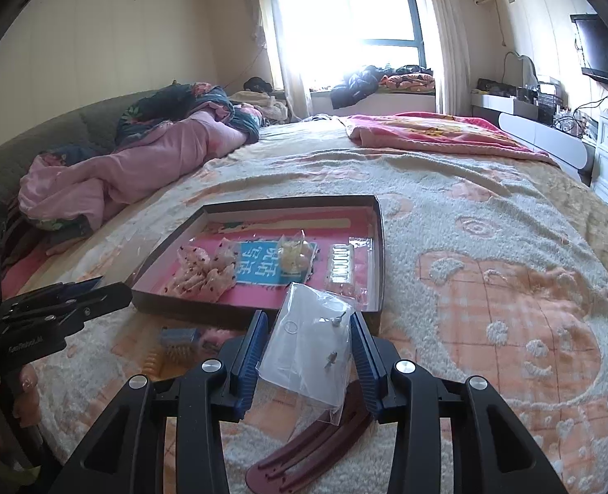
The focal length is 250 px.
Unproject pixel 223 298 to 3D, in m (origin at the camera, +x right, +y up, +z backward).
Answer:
(-0.090, -0.057, -0.270)

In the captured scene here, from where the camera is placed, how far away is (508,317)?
17.7 centimetres

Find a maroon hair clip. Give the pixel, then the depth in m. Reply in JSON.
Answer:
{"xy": [310, 450], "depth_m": 0.119}

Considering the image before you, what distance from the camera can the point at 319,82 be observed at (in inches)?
99.85

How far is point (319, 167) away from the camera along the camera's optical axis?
613mm

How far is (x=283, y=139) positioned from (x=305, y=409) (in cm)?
115.9

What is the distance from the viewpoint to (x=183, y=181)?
0.792 meters

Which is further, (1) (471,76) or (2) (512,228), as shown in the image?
(1) (471,76)

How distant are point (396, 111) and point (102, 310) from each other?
2885 millimetres

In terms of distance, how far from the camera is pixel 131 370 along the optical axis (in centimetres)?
18.9

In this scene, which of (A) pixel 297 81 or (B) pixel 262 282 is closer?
(B) pixel 262 282

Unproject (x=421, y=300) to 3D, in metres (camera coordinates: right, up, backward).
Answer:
(0.115, -0.052, -0.225)

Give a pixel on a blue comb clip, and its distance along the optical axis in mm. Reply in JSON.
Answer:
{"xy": [179, 339], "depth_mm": 190}

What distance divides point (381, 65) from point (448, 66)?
85.0 centimetres

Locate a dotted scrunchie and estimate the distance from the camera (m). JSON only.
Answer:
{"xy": [203, 266], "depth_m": 0.281}

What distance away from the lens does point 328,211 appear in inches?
15.11

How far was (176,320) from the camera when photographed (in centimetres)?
25.0

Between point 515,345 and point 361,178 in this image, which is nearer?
point 515,345

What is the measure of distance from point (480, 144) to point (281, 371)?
88.1 centimetres

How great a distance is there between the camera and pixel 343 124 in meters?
1.264
